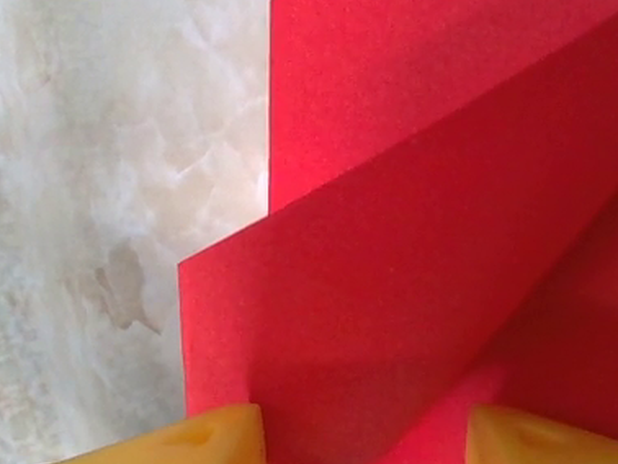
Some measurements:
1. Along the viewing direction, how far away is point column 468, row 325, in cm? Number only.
8.5
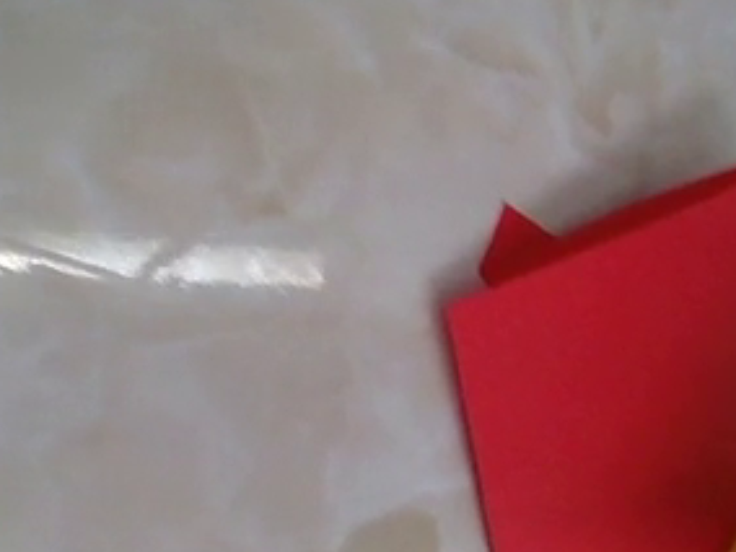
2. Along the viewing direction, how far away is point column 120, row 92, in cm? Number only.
15.5
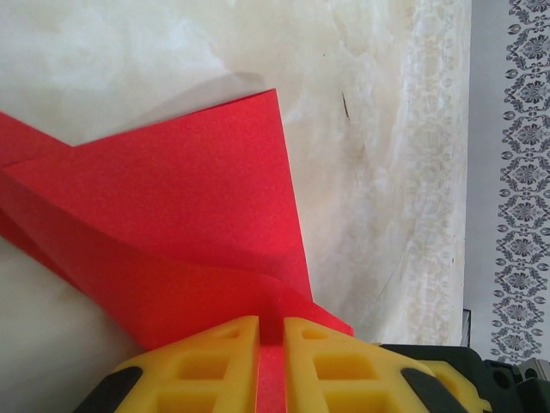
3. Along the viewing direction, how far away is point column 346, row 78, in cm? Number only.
15.2
